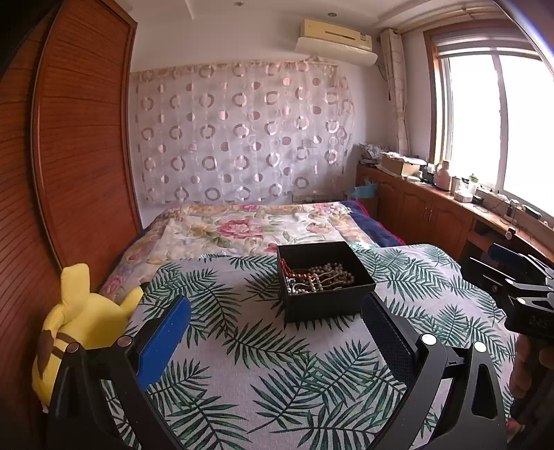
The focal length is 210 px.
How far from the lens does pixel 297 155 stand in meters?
2.058

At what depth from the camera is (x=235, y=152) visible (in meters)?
1.947

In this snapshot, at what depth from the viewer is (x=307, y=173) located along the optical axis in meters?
2.151

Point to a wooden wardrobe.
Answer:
(76, 155)

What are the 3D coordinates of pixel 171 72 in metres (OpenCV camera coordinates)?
(-1.032, -1.606, 1.442)

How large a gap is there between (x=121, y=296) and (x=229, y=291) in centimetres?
52.9

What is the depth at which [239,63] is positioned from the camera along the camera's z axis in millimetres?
1541

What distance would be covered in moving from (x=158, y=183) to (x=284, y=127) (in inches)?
55.38

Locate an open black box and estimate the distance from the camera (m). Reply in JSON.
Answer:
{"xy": [327, 303], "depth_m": 0.269}

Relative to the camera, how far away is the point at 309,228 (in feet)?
4.016

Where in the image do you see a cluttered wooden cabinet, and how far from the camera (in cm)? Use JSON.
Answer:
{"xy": [432, 204], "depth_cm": 124.2}

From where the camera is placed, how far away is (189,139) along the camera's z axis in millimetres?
1798

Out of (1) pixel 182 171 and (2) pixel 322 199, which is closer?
(1) pixel 182 171

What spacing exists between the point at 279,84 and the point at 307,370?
221.2cm

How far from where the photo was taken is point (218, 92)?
1646 mm

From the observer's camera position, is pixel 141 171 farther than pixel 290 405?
Yes

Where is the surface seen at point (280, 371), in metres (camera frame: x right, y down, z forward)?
(0.004, 0.159, 0.213)

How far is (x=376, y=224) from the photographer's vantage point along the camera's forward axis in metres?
1.257

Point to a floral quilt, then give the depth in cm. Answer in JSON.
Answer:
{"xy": [242, 228], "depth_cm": 123.1}

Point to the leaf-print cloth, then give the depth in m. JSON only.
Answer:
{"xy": [262, 363], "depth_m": 0.224}

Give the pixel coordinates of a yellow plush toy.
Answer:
(80, 318)

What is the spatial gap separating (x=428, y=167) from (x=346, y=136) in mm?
923
